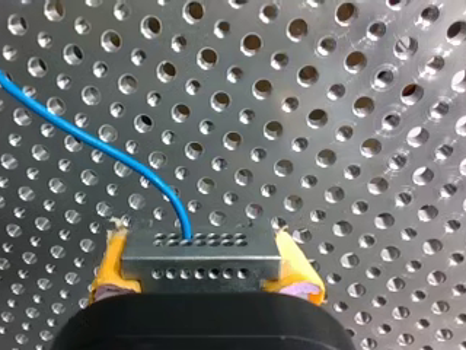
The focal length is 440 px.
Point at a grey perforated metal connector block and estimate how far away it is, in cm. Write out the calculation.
Location: (223, 261)
Opposite edges: (123, 260), (280, 260)
Size in the image = 280 - 123 = 157 px
Real size ≈ 3.9 cm
Depth = focal length · real size / size in the image = 440 · 3.9 / 157 = 10.9 cm
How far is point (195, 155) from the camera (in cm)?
22.3
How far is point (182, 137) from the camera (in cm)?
21.6
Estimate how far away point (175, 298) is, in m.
0.085
